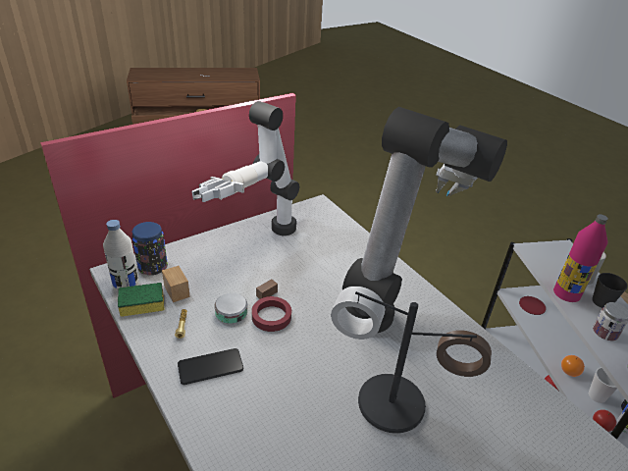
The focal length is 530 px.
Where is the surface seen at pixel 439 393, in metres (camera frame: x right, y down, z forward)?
(0.292, 0.370, 1.222)

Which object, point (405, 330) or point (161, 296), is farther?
point (161, 296)

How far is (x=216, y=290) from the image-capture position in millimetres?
1460

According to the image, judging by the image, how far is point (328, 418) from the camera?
1.156 meters

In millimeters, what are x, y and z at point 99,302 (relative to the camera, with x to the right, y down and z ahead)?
(-749, 235, 1862)

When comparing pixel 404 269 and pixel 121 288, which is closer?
pixel 121 288

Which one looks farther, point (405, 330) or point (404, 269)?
point (404, 269)

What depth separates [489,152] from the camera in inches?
47.75

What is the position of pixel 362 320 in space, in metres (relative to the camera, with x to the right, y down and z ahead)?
(0.105, 0.183, 1.136)

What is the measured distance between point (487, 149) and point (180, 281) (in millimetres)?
841

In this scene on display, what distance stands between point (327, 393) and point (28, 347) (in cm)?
171.0

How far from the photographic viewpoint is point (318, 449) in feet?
3.594

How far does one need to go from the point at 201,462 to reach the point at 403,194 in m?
0.713

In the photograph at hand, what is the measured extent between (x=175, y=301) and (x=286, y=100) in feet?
2.715

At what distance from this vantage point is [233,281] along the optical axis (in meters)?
1.496

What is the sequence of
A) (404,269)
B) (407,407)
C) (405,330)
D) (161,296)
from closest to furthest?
(405,330) < (407,407) < (161,296) < (404,269)

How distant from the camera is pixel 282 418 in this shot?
3.776 ft

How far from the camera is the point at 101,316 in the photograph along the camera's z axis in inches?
74.74

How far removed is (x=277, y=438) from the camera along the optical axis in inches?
43.81

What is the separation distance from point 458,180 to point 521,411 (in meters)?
0.601

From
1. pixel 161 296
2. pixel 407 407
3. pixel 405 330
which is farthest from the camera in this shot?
pixel 161 296

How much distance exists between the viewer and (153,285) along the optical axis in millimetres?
1410

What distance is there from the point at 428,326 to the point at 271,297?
42.5 centimetres
